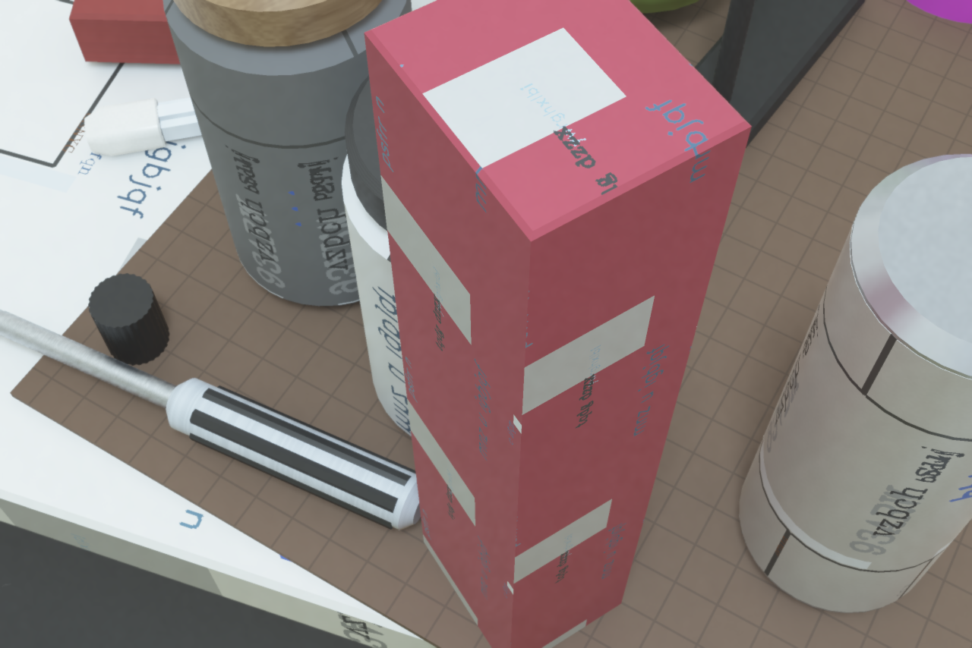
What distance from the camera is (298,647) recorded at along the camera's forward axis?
3.641ft

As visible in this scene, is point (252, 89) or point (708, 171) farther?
point (252, 89)

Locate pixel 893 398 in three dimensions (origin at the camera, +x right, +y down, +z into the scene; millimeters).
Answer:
(79, 15, 241)

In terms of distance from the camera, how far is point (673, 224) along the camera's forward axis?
0.178 meters

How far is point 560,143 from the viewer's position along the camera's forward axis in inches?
6.56

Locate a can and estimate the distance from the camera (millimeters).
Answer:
(875, 406), 247 millimeters

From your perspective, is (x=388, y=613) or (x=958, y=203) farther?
(x=388, y=613)

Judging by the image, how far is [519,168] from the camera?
164 mm

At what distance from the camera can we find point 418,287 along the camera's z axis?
21.9 centimetres

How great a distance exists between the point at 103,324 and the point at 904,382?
225 millimetres

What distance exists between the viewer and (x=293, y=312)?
38.5 centimetres

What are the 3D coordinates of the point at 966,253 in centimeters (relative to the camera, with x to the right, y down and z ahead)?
(9.0, -1.3, 23.3)

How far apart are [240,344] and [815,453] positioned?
0.595ft

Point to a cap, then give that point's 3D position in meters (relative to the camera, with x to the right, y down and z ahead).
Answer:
[129,319], at (-0.103, -0.001, 0.358)

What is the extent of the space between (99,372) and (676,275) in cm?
22.1

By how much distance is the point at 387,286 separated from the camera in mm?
292

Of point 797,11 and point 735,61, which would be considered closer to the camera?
point 735,61

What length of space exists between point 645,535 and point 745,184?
0.427 ft

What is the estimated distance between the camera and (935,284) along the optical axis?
0.229m
